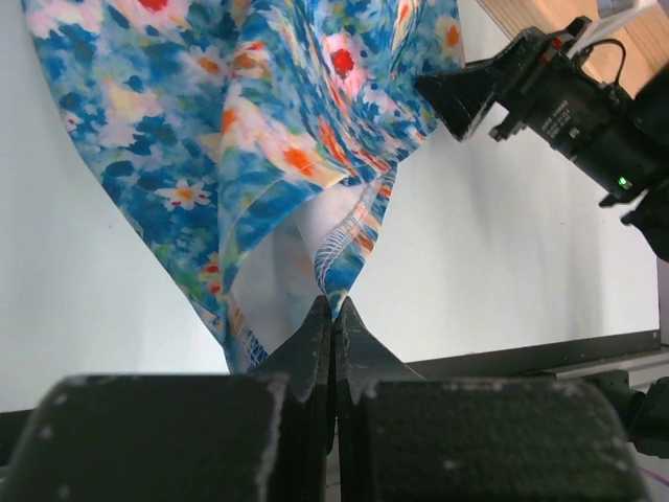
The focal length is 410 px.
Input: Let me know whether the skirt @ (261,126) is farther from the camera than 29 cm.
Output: no
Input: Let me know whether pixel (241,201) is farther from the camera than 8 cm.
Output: yes
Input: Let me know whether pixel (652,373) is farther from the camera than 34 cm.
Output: yes
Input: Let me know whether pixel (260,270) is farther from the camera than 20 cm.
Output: no
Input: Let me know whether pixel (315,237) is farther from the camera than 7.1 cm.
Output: yes
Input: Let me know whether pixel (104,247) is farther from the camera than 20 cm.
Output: yes
